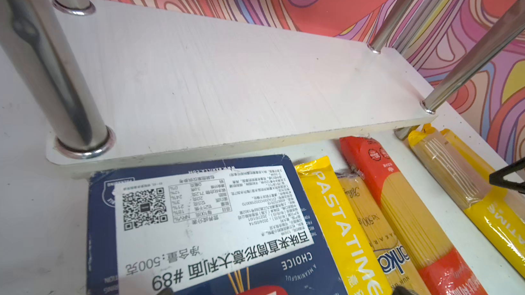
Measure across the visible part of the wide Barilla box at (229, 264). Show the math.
Real span ≈ 14.5 cm
Opposite edges: (87, 264), (335, 264)
Apparent span = 335 − 87 = 248 px
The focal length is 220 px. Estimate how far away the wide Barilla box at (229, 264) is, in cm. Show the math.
Distance from the camera = focal length × real span ÷ apparent span = 220 × 14.5 ÷ 248 = 12.9 cm
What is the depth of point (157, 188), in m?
0.134
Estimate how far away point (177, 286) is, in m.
0.113
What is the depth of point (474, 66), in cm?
31.4
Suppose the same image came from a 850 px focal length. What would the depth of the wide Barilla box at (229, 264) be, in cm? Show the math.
Distance from the camera = focal length × real span ÷ apparent span = 850 × 14.5 ÷ 248 = 49.7 cm
